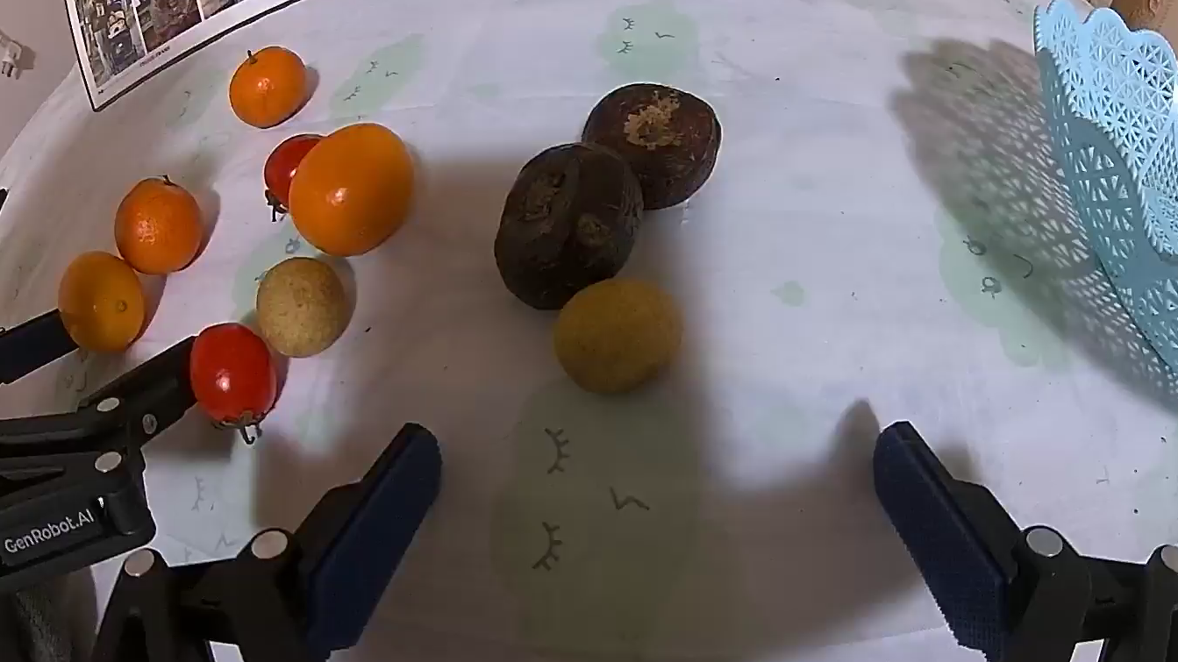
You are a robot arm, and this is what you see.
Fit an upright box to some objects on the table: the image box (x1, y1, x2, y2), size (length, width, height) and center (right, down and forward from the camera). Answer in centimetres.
yellow round fruit: [553, 278, 682, 394], [2.6, 2.0, 2.0], [0.6, 0.4, 11.9] cm
yellow round fruit: [256, 257, 350, 358], [2.5, 2.3, 2.1], [-7.7, -0.2, 13.3] cm
dark brown chestnut: [494, 144, 643, 310], [3.4, 3.2, 2.9], [-0.4, -2.2, 13.0] cm

